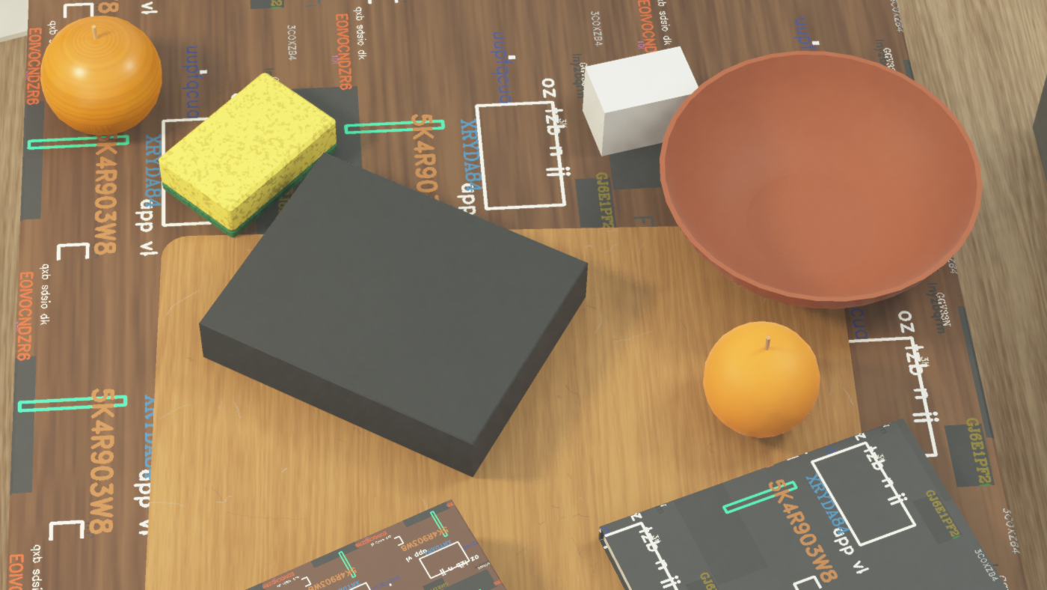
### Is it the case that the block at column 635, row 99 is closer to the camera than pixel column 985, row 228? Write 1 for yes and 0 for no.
1

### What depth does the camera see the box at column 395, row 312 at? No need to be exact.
1.5 m

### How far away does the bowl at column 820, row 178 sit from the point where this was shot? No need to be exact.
1.6 m

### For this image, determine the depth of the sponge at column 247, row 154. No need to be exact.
1.6 m

